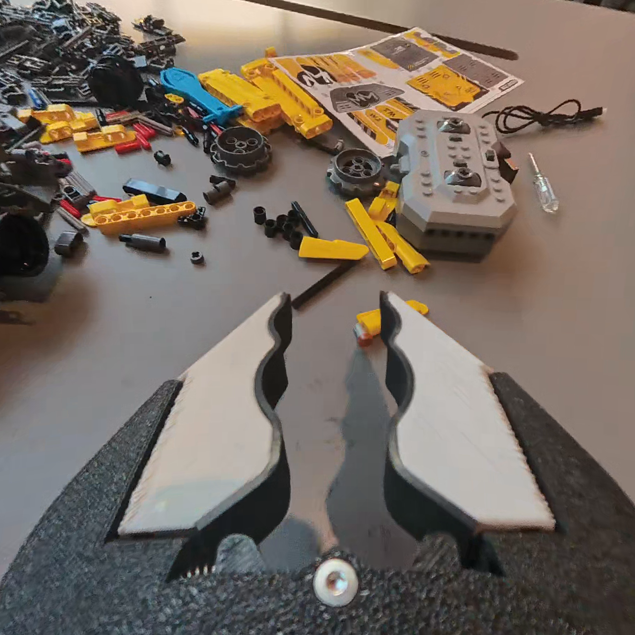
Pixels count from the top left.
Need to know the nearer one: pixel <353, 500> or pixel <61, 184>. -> pixel <353, 500>
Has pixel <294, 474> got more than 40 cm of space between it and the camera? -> No.
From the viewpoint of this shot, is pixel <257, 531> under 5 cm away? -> No.
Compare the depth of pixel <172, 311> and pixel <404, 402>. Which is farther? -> pixel <172, 311>
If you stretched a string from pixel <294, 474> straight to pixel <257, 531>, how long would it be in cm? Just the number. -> 9.5
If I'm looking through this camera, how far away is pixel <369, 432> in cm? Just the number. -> 17.2
